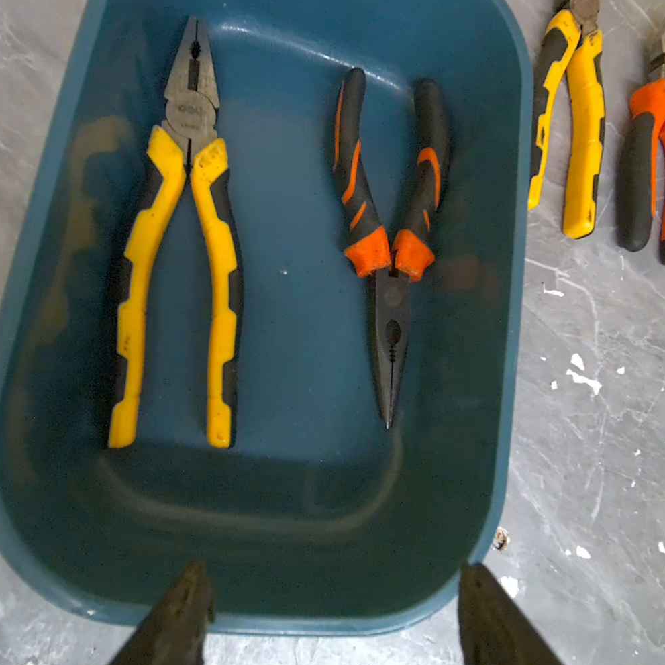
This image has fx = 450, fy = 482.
- the teal storage box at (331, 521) along-axis distance ahead of gripper: 0.08m.
- the yellow-handled pliers at (573, 37) ahead of fingertips along the gripper's axis: 0.25m.
- the yellow-handled pliers at (573, 37) left-right relation to gripper: Right.
- hand-cam up/down offset from the gripper's centerline to the yellow-handled pliers at (573, 37): Up 0.11m.
